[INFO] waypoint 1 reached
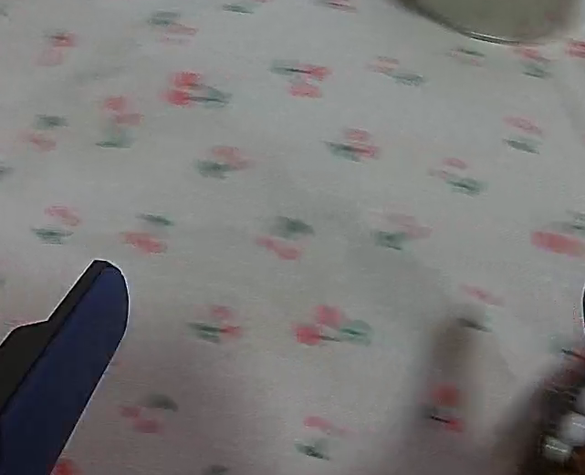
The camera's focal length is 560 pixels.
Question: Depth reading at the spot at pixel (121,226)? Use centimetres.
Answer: 16.9 cm

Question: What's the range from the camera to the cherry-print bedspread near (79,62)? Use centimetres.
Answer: 18.5 cm

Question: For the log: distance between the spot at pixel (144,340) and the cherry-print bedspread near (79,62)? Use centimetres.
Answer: 10.0 cm

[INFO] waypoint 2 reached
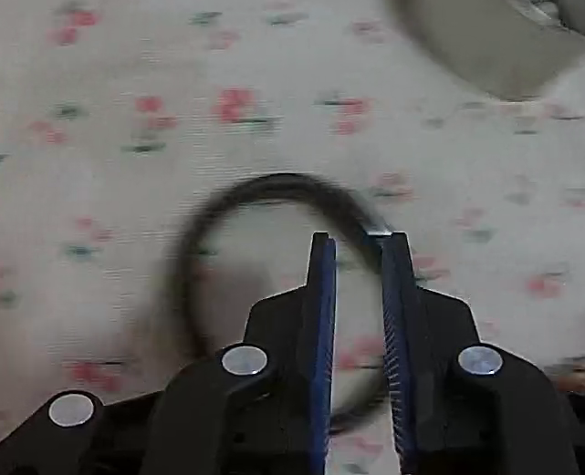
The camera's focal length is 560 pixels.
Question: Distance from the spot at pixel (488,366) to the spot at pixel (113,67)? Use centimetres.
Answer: 13.9 cm

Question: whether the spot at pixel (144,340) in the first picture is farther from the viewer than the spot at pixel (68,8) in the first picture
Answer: no

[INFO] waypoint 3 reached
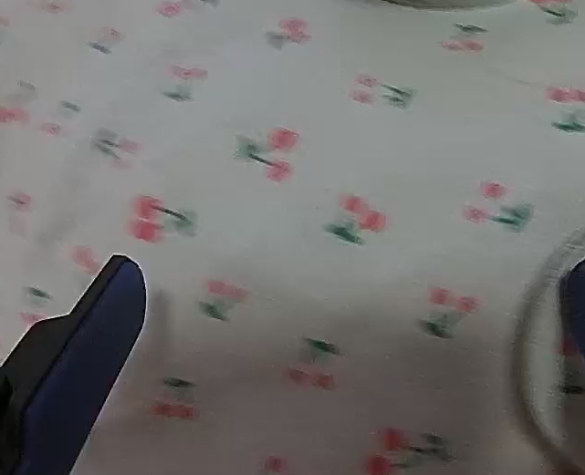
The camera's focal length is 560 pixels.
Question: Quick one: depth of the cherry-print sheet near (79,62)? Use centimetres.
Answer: 18.1 cm

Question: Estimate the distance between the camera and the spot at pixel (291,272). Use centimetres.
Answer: 13.6 cm

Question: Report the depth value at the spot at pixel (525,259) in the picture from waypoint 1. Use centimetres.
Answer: 16.3 cm

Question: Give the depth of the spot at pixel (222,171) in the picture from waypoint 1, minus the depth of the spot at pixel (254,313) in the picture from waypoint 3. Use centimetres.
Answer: 3.5 cm

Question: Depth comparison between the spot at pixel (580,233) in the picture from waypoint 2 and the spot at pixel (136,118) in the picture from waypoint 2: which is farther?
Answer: the spot at pixel (580,233) in the picture from waypoint 2

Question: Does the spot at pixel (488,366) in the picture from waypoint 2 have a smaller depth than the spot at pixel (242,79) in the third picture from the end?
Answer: yes

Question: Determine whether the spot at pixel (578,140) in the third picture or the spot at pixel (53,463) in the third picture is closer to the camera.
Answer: the spot at pixel (53,463) in the third picture

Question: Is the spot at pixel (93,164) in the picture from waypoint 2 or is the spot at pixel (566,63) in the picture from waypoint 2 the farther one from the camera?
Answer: the spot at pixel (566,63) in the picture from waypoint 2

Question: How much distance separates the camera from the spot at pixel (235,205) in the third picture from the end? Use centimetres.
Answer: 17.0 cm

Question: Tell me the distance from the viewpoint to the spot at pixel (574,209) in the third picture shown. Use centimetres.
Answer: 11.6 cm

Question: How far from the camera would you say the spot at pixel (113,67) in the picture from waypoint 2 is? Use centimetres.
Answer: 16.5 cm

